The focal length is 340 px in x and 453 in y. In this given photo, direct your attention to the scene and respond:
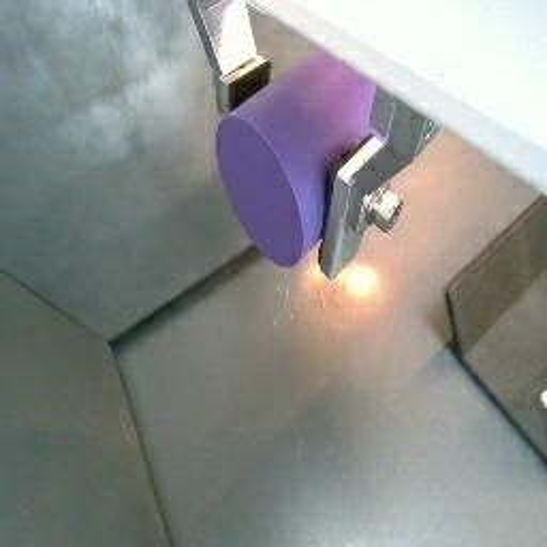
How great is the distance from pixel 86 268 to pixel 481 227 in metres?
0.319

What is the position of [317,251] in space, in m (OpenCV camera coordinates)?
(0.042, -0.016, 0.283)

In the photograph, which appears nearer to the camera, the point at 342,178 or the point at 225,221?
the point at 342,178

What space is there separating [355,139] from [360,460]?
0.150 metres

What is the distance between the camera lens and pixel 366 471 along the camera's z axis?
204 mm

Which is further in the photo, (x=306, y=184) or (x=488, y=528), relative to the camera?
(x=488, y=528)

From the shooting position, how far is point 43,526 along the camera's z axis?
5.85 inches

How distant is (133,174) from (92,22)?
8.2 centimetres

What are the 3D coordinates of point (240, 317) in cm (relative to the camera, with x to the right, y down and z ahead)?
(-2.0, 2.4, 25.7)

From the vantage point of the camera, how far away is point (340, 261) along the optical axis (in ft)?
0.432

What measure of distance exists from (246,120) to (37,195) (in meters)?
0.178

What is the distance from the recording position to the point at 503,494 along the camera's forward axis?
7.68 inches

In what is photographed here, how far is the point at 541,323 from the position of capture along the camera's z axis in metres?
0.236

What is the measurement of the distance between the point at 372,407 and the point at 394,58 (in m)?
0.189

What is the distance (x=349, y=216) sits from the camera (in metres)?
0.113

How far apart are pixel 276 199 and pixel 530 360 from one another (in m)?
0.211

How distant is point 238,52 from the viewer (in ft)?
0.458

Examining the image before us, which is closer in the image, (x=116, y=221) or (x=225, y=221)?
(x=116, y=221)

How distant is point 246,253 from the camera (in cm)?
28.5

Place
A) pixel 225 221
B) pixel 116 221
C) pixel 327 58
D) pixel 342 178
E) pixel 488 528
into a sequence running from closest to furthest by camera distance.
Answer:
pixel 342 178
pixel 327 58
pixel 488 528
pixel 116 221
pixel 225 221

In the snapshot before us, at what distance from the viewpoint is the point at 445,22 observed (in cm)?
6.3

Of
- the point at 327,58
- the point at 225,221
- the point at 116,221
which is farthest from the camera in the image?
the point at 225,221

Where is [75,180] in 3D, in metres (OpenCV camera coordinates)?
(-0.133, -0.049, 0.230)
